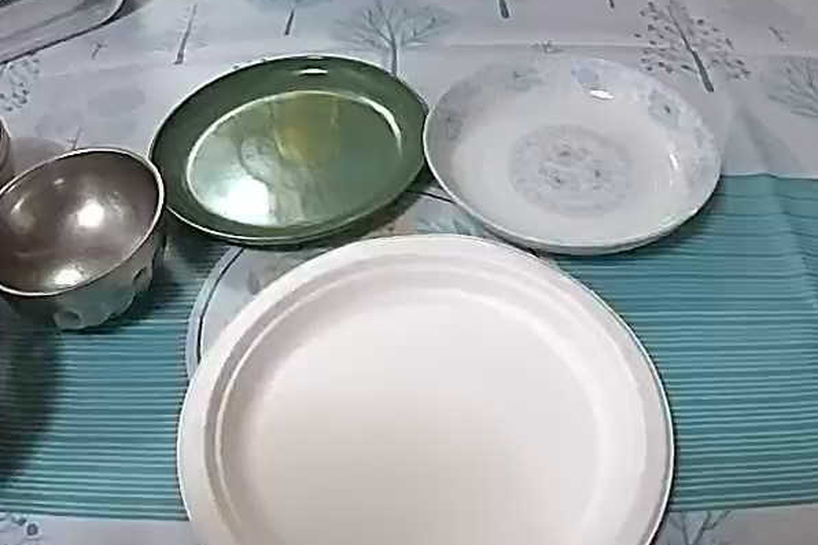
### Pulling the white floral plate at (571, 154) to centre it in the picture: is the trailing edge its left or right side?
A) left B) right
B

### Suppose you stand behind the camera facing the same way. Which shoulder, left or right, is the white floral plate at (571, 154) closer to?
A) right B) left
A

